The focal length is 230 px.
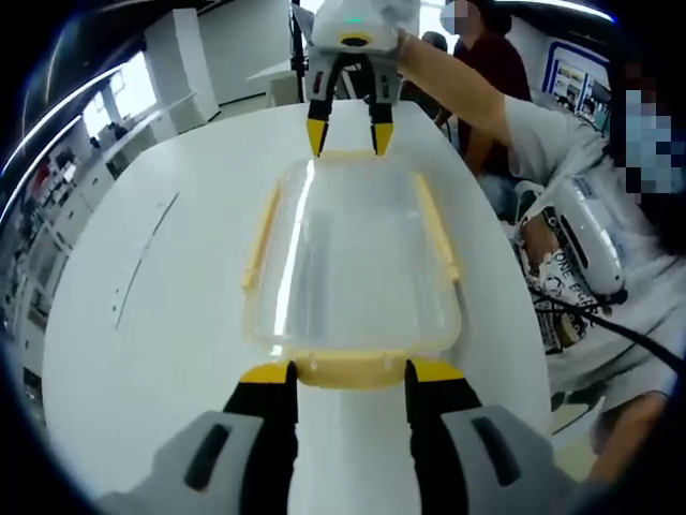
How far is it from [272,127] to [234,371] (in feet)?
1.80

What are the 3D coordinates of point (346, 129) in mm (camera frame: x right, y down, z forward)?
(-4, -281, 445)

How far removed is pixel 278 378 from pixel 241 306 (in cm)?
15.5

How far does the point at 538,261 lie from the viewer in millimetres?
243

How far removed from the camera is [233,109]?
3.04 meters

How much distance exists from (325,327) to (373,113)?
0.727ft

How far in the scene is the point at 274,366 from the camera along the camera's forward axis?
95mm

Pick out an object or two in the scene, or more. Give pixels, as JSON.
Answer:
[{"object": "thin ruler-like strip", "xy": [132, 278]}, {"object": "clear storage box", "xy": [354, 258]}]

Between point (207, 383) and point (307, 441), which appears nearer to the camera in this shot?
point (307, 441)

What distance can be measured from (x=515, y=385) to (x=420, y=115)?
62.1 cm

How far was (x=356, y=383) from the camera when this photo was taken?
107 mm

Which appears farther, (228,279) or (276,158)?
(276,158)

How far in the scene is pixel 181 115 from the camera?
2.45 m

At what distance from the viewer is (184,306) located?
0.712 feet

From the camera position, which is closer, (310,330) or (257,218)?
(310,330)

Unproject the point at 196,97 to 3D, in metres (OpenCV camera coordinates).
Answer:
(-2.499, -2.627, 2.381)

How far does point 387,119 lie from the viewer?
211 millimetres

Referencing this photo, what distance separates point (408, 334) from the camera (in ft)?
0.60
